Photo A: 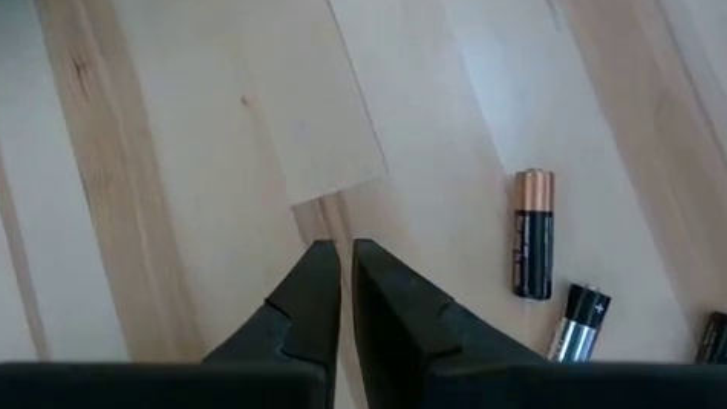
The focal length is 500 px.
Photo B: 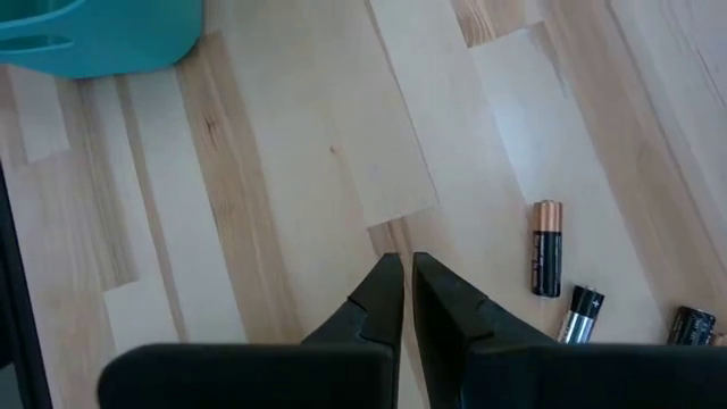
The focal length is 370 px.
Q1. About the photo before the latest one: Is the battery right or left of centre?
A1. Right

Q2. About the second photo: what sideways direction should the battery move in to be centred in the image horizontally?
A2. Left

